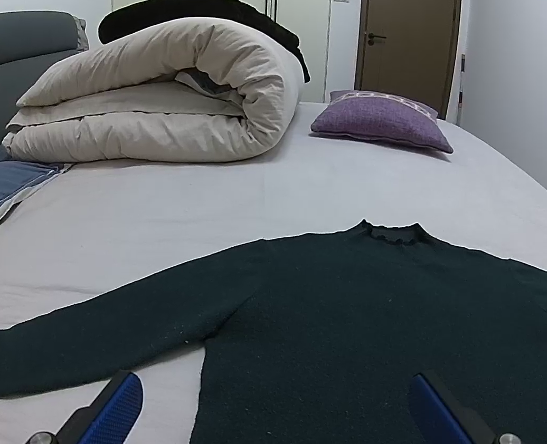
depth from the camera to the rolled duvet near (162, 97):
70.9 centimetres
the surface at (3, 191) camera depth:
57.5 centimetres
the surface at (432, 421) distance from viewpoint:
8.1 centimetres
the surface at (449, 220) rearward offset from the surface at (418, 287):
16.4 centimetres
